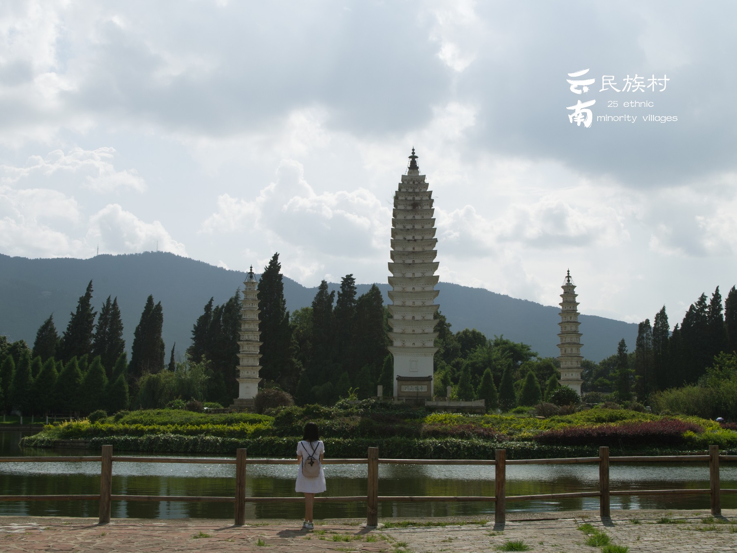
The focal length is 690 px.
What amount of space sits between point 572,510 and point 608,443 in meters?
17.6

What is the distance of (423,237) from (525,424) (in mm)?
25652

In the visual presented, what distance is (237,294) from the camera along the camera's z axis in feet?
224

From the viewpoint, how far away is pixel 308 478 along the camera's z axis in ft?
34.1

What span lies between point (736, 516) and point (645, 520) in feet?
5.87

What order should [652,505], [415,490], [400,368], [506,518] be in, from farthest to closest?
1. [400,368]
2. [415,490]
3. [652,505]
4. [506,518]

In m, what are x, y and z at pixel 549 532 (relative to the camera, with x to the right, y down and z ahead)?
(2.62, 3.71, 10.00)

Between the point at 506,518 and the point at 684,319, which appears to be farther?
the point at 684,319

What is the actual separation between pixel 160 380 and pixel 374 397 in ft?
52.3

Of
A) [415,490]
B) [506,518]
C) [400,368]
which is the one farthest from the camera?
[400,368]

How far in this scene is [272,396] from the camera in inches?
1778

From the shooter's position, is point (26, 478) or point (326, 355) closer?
point (26, 478)

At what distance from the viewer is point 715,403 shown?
41723 mm

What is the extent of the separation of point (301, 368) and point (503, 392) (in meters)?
18.7

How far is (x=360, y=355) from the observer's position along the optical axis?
66151 millimetres

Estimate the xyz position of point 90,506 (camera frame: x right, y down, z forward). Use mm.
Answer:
(-5954, 4919, 14985)

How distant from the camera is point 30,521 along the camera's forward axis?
1045 centimetres

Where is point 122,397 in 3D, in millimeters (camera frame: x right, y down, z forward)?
(-20141, 9887, 57183)

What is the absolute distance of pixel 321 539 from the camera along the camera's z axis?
9.30 meters

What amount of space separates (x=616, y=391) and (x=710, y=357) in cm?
1648

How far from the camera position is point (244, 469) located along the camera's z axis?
10272mm

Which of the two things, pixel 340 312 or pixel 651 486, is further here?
pixel 340 312

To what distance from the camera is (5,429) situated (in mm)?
48686
